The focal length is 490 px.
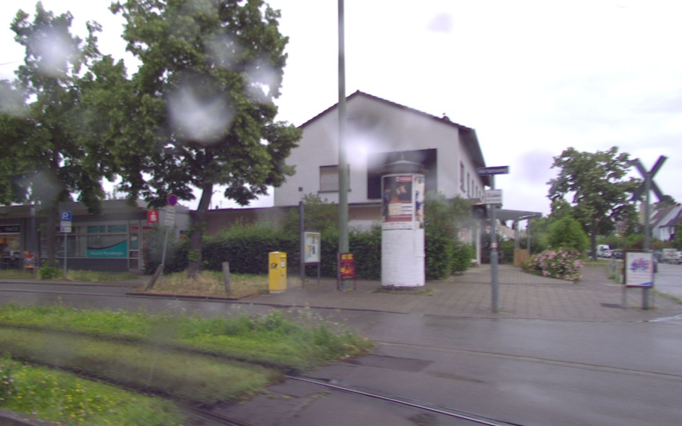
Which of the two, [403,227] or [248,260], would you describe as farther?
[248,260]

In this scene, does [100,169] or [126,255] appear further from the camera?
[126,255]

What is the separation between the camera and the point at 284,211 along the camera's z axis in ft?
90.1

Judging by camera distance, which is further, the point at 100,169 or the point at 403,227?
the point at 100,169

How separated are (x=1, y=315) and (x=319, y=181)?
19039 millimetres

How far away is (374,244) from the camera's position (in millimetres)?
20572

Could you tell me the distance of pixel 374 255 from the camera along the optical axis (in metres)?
20.5

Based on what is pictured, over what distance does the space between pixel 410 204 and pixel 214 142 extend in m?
7.13

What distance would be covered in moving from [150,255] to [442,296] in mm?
16010

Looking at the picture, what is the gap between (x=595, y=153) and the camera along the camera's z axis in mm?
58659

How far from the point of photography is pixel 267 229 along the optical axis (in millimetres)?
24743

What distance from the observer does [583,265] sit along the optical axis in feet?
77.3

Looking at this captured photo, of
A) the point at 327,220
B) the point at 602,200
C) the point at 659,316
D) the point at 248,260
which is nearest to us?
the point at 659,316

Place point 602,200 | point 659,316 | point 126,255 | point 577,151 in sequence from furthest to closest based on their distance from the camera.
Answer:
point 577,151 → point 602,200 → point 126,255 → point 659,316

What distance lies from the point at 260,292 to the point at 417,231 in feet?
17.6

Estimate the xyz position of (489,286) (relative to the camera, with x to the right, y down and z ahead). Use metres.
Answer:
(5.31, 2.59, 18.17)

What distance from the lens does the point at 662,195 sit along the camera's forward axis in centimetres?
1415

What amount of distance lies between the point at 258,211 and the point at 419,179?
1319 cm

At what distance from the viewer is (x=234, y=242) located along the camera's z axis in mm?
23042

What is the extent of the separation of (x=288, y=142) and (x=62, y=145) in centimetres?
1125

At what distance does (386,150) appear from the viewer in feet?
85.0

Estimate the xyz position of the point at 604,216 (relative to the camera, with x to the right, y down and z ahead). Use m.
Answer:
(28.65, 0.53, 57.27)

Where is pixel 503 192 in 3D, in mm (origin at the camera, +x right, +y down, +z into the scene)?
(3952, -486, 12605)
